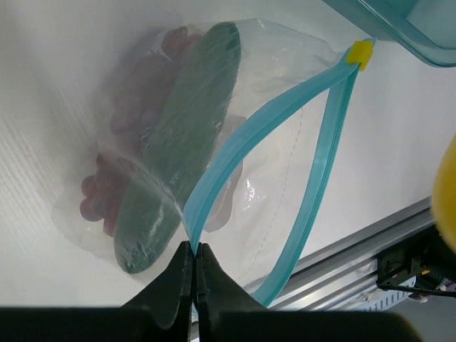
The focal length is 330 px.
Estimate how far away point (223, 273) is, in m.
0.105
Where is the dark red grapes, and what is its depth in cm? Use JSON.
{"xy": [119, 127], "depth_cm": 29.6}
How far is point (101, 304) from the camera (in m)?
0.355
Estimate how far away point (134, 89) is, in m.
0.289
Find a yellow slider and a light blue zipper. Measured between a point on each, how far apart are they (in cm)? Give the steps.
Yellow slider: pixel (360, 53), depth ~ 17.6 cm
Light blue zipper: pixel (256, 131), depth ~ 13.5 cm
Difference in the image plane ~ 8.2 cm
Depth difference = 17.6 - 13.5 = 4.1 cm
Total distance = sqrt(difference in the image plane**2 + depth difference**2) = sqrt(8.2**2 + 4.1**2) = 9.2 cm
